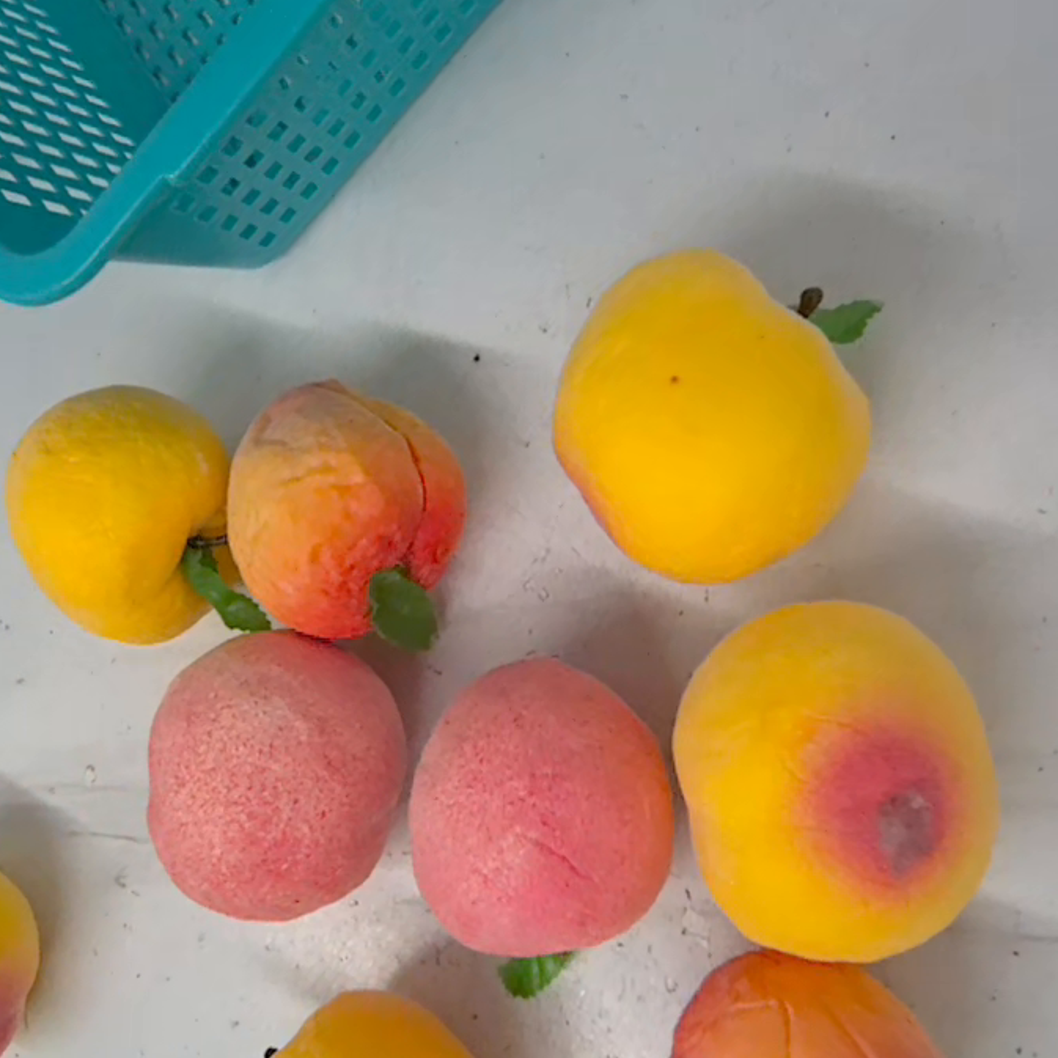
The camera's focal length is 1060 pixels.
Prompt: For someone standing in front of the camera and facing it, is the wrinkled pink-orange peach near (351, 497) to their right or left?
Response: right

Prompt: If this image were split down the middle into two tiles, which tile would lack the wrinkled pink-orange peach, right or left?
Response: right

